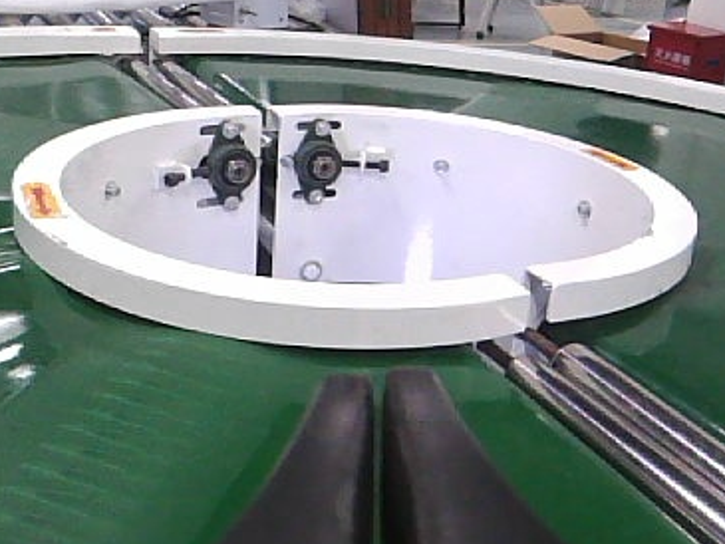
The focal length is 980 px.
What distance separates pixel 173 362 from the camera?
0.656 metres

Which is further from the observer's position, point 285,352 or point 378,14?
point 378,14

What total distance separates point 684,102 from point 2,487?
1305 mm

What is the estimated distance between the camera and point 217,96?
138.7cm

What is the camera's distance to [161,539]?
1.637 feet

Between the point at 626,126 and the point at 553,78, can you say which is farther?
the point at 553,78

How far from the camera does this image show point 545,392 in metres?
0.665

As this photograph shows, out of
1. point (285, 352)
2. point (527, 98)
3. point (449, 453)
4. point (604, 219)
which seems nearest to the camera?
point (449, 453)

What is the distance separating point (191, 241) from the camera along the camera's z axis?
3.677ft

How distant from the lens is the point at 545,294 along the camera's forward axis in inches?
28.75

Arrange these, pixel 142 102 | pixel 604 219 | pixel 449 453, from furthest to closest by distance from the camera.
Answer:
1. pixel 142 102
2. pixel 604 219
3. pixel 449 453

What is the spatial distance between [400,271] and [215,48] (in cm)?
62.4

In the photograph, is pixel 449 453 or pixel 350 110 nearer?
pixel 449 453

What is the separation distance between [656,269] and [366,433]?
72.7 centimetres

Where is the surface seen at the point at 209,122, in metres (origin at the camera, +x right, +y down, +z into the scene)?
(-0.174, -0.171, 1.106)

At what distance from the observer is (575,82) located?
165.0cm

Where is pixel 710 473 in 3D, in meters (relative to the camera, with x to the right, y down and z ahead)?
(0.205, 0.118, 0.590)

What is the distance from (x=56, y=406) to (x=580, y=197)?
2.206 feet

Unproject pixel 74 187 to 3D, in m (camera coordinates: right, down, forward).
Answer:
(-0.267, -0.079, 0.910)

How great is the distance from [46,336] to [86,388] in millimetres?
78

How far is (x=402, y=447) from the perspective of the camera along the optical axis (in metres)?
0.097

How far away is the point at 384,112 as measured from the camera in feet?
3.968

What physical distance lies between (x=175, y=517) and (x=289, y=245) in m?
0.721
